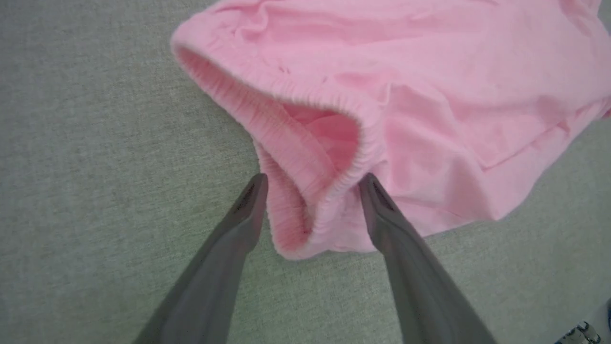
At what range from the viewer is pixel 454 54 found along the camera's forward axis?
16.6cm

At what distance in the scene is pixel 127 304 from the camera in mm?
105

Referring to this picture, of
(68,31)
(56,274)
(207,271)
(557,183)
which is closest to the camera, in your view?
(207,271)

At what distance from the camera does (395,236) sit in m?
0.074

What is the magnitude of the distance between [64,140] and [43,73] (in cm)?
3.9

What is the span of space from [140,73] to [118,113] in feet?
0.080

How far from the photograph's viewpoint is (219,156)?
0.124 meters

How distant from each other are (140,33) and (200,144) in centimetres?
7.3

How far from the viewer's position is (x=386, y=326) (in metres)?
0.131

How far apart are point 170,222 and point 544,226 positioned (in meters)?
0.257

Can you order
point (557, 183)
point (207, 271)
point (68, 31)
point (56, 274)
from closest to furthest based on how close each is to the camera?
1. point (207, 271)
2. point (56, 274)
3. point (68, 31)
4. point (557, 183)

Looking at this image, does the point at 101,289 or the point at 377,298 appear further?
the point at 377,298

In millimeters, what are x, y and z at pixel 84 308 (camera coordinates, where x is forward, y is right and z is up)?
(101, -98, -66)

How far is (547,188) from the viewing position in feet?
0.582

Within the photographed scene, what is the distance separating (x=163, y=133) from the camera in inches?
4.75

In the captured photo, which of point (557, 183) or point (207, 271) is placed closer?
point (207, 271)

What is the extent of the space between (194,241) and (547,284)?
24.7 cm

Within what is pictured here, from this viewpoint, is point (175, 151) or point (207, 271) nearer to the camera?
point (207, 271)

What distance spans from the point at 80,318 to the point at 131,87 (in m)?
0.113

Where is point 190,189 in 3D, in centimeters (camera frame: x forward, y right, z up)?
(11.8, -5.6, -1.3)

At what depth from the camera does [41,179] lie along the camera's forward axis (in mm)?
106

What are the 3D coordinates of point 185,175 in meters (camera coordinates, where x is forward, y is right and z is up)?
(0.119, -0.059, -0.006)

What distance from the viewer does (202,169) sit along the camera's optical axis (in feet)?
0.398
